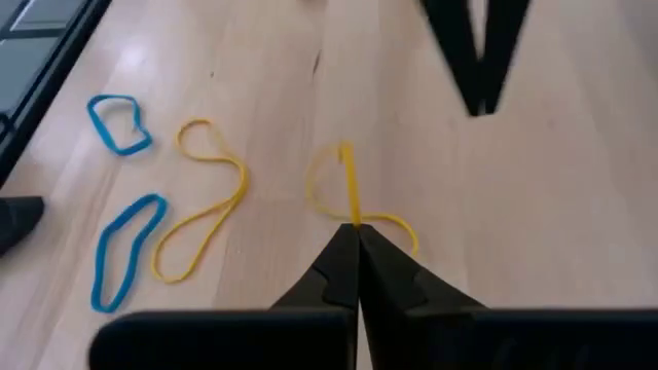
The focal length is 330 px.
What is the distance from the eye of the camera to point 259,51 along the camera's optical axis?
0.941ft

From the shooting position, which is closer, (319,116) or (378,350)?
(378,350)

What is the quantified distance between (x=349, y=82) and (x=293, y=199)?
105 mm

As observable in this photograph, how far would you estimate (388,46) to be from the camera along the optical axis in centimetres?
27.2

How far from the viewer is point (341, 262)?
3.02 inches

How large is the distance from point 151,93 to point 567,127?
1.028ft

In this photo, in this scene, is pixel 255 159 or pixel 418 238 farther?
pixel 255 159

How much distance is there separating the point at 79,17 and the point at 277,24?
0.703 feet

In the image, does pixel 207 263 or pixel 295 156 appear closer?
pixel 207 263

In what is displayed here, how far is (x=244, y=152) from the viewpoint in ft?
0.782

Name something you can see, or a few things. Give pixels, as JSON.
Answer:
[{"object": "yellow rubber band", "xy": [354, 200]}]

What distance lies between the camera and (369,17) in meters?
0.291

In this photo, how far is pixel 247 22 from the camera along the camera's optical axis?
308 millimetres

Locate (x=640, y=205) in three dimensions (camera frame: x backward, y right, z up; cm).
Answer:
(-19.0, 17.9, -1.2)

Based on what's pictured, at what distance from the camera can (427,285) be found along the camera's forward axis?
0.067m

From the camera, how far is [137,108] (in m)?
0.269

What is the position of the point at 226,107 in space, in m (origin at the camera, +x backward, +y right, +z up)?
(-0.261, -0.079, 0.060)

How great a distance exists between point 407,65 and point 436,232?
0.450ft
